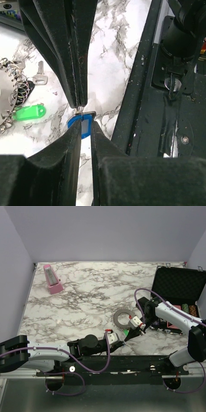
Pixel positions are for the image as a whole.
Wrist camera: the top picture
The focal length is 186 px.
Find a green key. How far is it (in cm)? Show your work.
Pixel: (29, 113)
Endpoints: (12, 114), (45, 110)
Size in the image = √((45 − 12)² + (114 − 110)²) = 33 px
Real size ≈ 4.9 cm
Depth = focal length × real size ÷ size in the image = 186 × 4.9 ÷ 33 = 27.6 cm
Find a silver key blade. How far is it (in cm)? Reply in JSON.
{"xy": [40, 75], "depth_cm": 32.0}
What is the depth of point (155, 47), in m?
0.372
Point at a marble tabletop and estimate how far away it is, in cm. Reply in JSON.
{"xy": [106, 43], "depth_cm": 36.8}
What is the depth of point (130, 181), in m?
0.031
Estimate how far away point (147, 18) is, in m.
0.417
